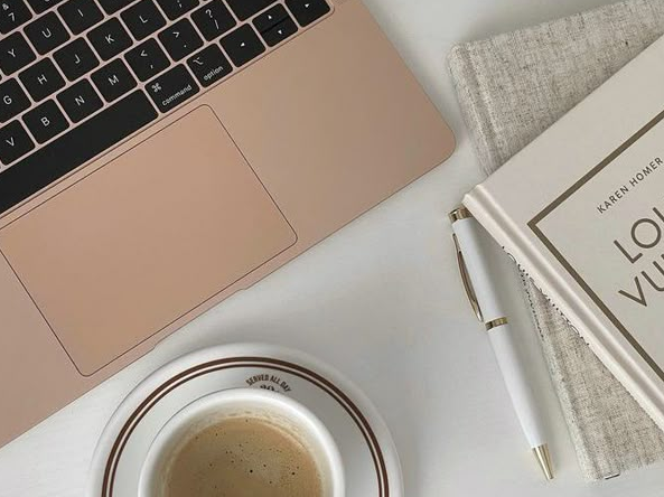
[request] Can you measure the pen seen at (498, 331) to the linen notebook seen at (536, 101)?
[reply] I'd say 11.2 centimetres.
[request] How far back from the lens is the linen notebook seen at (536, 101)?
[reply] 67.6 centimetres from the camera.
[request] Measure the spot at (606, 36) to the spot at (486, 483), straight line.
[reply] Approximately 22.3 centimetres.
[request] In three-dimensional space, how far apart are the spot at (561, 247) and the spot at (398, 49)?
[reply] Roughly 13.4 centimetres in a straight line.
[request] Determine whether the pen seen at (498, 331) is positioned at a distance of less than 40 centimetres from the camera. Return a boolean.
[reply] False
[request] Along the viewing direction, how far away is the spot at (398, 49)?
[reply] Close to 69.9 centimetres.
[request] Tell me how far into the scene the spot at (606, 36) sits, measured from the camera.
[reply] Around 68.3 centimetres.
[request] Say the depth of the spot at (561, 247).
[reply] Somewhere near 64.7 centimetres.
